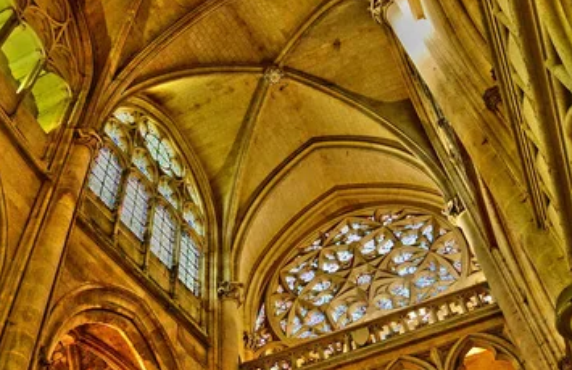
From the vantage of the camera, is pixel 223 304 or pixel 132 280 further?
pixel 223 304

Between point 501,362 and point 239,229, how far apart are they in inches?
252

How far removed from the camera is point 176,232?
14851 mm

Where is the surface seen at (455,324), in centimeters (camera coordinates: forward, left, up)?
(1151, -271, -225)

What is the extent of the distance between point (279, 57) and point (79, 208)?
23.1 feet

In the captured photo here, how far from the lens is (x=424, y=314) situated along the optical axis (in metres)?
12.3

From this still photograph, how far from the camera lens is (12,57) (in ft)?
40.9

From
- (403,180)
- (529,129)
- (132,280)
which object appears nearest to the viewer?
(529,129)

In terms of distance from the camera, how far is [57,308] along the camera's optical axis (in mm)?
9824

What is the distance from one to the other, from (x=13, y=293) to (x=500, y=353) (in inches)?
283

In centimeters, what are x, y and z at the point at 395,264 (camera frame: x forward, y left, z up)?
(1587, -242, -178)

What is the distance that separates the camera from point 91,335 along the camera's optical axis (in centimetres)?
1202

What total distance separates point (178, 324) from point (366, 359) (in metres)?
3.41

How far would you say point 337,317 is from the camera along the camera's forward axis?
15.4m

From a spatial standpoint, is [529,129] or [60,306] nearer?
[529,129]

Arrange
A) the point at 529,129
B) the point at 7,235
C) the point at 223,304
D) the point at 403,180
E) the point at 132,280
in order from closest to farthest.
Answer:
the point at 529,129 < the point at 7,235 < the point at 132,280 < the point at 223,304 < the point at 403,180

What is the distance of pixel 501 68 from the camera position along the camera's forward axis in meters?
5.36

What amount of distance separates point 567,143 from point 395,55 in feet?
38.6

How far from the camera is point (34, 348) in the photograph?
8.17 metres

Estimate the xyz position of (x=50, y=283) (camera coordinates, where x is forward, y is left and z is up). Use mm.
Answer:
(8925, 3060, -1289)

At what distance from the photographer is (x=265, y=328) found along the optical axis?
52.1 ft

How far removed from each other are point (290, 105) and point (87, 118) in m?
6.49

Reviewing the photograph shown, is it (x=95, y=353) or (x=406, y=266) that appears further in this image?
(x=406, y=266)
